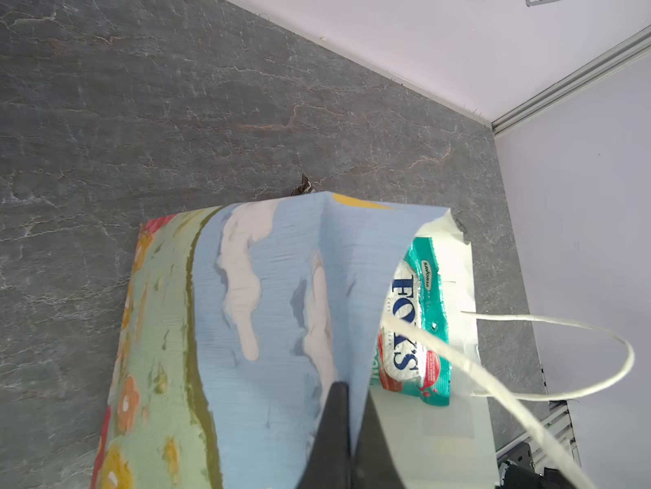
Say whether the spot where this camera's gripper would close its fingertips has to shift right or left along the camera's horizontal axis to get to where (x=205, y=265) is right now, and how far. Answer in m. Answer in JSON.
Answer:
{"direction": "left", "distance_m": 0.077}

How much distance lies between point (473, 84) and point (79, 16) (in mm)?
714

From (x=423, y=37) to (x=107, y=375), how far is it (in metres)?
0.675

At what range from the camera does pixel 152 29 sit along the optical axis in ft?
1.157

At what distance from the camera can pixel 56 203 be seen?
277 millimetres

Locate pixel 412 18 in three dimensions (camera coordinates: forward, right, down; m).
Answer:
(0.483, 0.159, -0.384)

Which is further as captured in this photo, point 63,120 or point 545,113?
point 545,113

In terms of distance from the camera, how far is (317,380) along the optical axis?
10.7 centimetres

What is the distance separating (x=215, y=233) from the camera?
172mm

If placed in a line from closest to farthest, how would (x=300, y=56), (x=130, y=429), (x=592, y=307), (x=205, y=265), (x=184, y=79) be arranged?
1. (x=205, y=265)
2. (x=130, y=429)
3. (x=184, y=79)
4. (x=300, y=56)
5. (x=592, y=307)

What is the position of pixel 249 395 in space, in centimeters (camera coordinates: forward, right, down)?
(12.7, -3.4, 6.4)

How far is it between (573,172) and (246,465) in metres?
0.844

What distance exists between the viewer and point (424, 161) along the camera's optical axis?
0.566 metres

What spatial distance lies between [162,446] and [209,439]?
5.2cm

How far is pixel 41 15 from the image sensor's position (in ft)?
0.992

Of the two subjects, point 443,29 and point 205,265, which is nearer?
point 205,265

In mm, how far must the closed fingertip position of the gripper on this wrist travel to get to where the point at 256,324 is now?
56

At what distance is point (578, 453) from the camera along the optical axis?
0.604 m

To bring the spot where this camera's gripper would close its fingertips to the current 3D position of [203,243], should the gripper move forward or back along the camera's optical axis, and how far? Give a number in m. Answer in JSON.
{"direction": "forward", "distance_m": 0.083}

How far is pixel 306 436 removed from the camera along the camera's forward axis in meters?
0.101

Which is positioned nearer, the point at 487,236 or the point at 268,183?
the point at 268,183

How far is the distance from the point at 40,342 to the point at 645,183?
0.966m

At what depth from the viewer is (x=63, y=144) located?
0.289m

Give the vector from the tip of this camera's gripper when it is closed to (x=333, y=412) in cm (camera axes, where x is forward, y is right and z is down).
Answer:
(-1.8, -0.4, -0.5)

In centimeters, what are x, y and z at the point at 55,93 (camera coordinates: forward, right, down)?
(29.4, -27.3, -14.3)

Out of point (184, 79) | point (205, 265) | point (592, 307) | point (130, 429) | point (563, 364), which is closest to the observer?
point (205, 265)

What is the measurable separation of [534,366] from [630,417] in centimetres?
17.8
